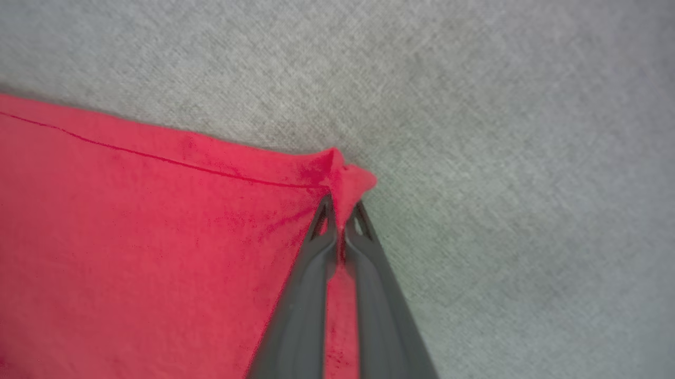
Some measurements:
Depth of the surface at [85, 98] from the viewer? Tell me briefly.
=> Roughly 0.096 m.
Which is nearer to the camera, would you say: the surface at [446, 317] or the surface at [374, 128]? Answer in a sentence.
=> It looks like the surface at [374, 128] is nearer.
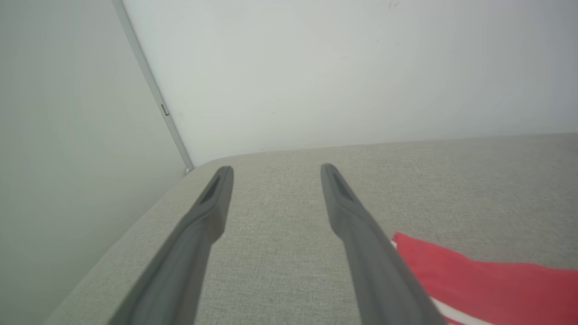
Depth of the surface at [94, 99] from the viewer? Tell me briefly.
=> Roughly 0.513 m.
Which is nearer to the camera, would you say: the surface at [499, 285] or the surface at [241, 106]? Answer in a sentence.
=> It looks like the surface at [499, 285] is nearer.
